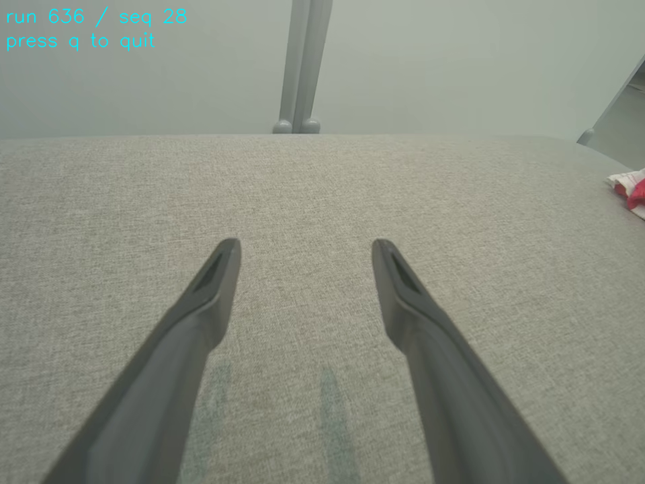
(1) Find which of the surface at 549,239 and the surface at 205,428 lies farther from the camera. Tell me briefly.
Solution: It's the surface at 549,239.
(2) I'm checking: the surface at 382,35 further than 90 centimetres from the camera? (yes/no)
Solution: No.
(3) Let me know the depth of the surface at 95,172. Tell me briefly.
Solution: Close to 21.1 centimetres.
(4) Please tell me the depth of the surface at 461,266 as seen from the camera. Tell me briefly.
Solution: Somewhere near 21.1 centimetres.
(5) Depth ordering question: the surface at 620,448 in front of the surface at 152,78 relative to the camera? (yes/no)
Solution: Yes.
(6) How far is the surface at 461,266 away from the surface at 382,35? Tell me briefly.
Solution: Roughly 52.7 centimetres.
